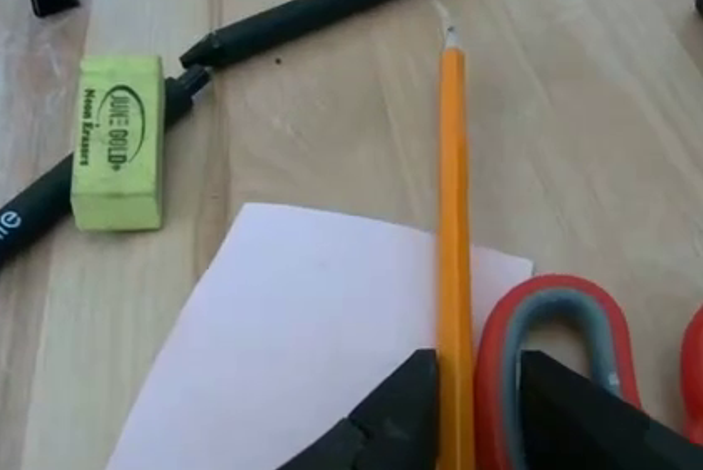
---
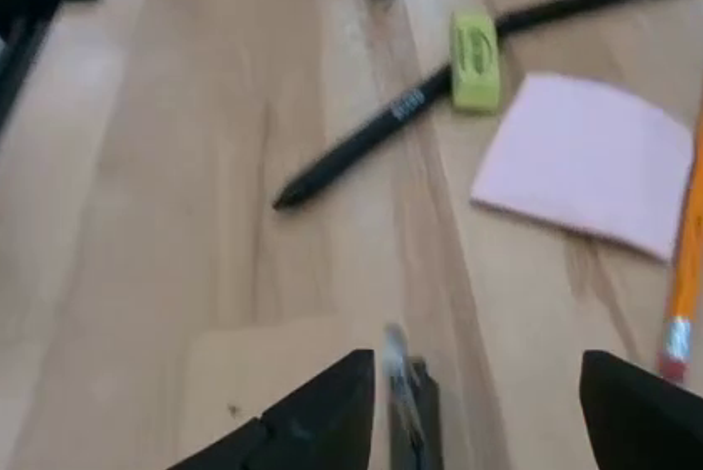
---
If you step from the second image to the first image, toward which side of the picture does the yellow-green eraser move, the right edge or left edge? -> left edge
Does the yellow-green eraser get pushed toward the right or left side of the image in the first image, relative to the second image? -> left
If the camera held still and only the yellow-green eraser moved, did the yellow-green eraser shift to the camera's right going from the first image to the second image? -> yes
